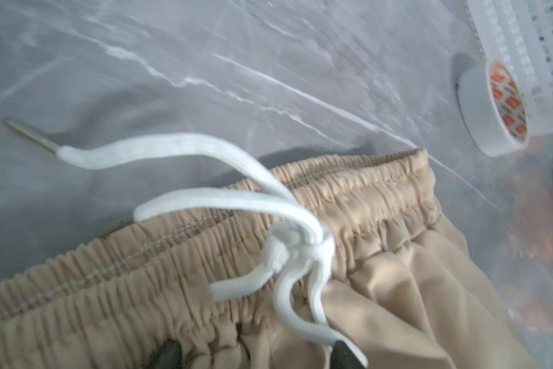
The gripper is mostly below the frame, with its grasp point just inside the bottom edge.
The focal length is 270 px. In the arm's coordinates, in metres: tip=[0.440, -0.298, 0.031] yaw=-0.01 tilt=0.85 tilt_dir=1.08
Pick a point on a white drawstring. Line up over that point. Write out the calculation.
White drawstring: at (300, 246)
Spot straight below the gripper: (253, 358)
Offset right in the picture ≈ 0.016 m
Offset up in the picture ≈ 0.036 m
Picture right, in the arm's axes = (cos(yaw), sin(yaw)) = (cos(-0.01), sin(-0.01)) = (1.000, -0.010)
Picture up, in the arm's axes = (-sin(yaw), cos(yaw)) = (0.010, 1.000)
Move = offset right · picture right + offset up · picture up = 0.016 · (1.000, -0.010) + 0.036 · (0.010, 1.000) = (0.016, 0.036) m
Target = tip + move = (0.440, -0.298) + (0.016, 0.036) = (0.456, -0.262) m
Length of the move = √(0.016² + 0.036²) = 0.039 m
Lined up to begin with (within 0.02 m)? 0.039 ≥ 0.02, so no
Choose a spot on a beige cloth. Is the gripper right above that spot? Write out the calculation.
Beige cloth: at (18, 363)
Spot straight below the gripper: (253, 358)
Offset right in the picture ≈ -0.067 m
Offset up in the picture ≈ 0.004 m
Picture right, in the arm's axes = (cos(yaw), sin(yaw)) = (cos(-0.01), sin(-0.01)) = (1.000, -0.010)
Picture up, in the arm's axes = (-sin(yaw), cos(yaw)) = (0.010, 1.000)
Move = offset right · picture right + offset up · picture up = -0.067 · (1.000, -0.010) + 0.004 · (0.010, 1.000) = (-0.067, 0.005) m
Target = tip + move = (0.440, -0.298) + (-0.067, 0.005) = (0.373, -0.293) m
Length of the move = √((-0.067)² + 0.005²) = 0.067 m
Lined up (within 0.02 m)? 0.067 ≥ 0.02, so no
